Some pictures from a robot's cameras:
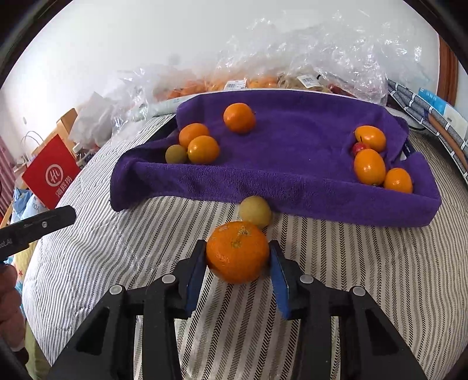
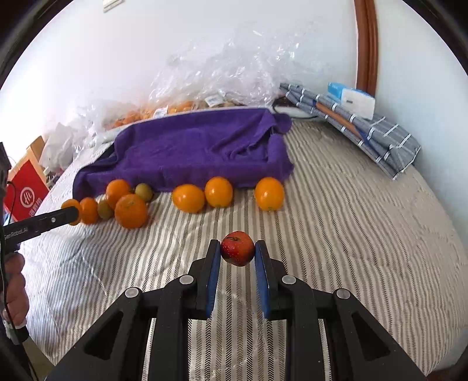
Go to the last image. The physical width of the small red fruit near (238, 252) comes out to 22 mm.
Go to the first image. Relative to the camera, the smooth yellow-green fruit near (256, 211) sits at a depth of 128 mm.
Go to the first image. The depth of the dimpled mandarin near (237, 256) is 97 mm.
